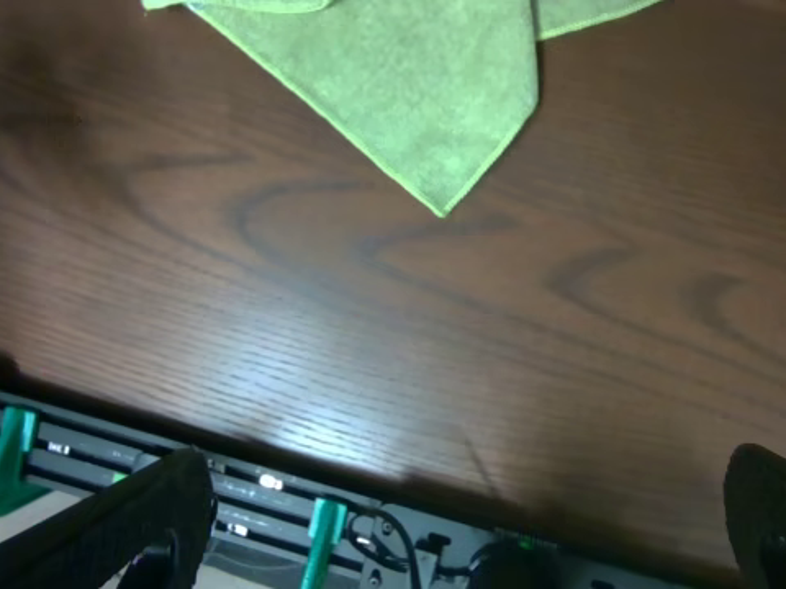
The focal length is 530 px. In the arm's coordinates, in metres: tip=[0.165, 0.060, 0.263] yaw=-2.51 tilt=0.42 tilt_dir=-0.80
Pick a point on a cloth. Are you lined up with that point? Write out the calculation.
Cloth: pixel (411, 71)
Where the gripper would land: (487, 338)
Offset right in the image ≈ -0.053 m
Offset up in the image ≈ 0.185 m
Image right, in the arm's axes = (cos(yaw), sin(yaw)) = (cos(-2.51), sin(-2.51)) = (-0.807, -0.590)
Image up, in the arm's axes = (-sin(yaw), cos(yaw)) = (0.590, -0.807)
Move = offset right · image right + offset up · image up = -0.053 · (-0.807, -0.590) + 0.185 · (0.590, -0.807) = (0.152, -0.118) m
Goal = tip + move = (0.165, 0.060) + (0.152, -0.118) = (0.317, -0.058) m
Length of the move = √(0.152² + (-0.118)²) = 0.192 m
Lined up (within 0.02 m)? 0.192 ≥ 0.02, so no
